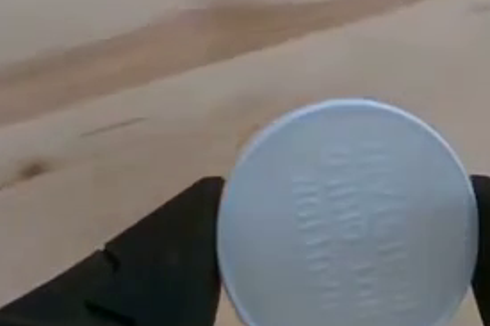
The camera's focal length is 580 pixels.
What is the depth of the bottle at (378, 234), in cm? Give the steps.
Real size: about 4.2 cm
Edge pixels: (218, 234), (476, 234)
Size in the image = 476 - 218 = 258 px
Distance from the camera = focal length * real size / size in the image = 580 * 4.2 / 258 = 9.4 cm
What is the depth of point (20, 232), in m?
0.20
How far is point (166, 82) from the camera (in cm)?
21.4
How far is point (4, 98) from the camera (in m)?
0.20
